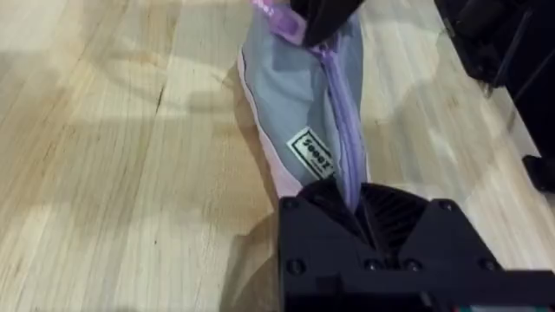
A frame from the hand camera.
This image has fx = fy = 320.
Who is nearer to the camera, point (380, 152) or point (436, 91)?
Point (380, 152)
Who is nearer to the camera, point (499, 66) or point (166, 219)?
Point (166, 219)
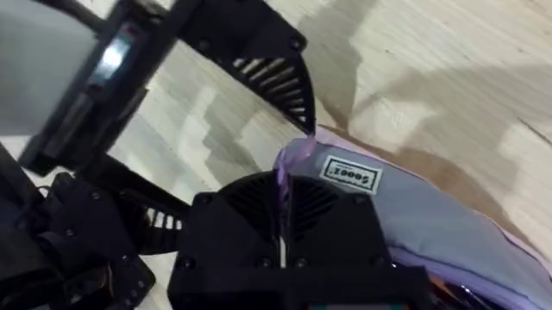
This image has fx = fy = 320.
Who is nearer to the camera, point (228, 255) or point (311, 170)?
Point (228, 255)
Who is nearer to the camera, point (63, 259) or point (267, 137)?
Point (267, 137)
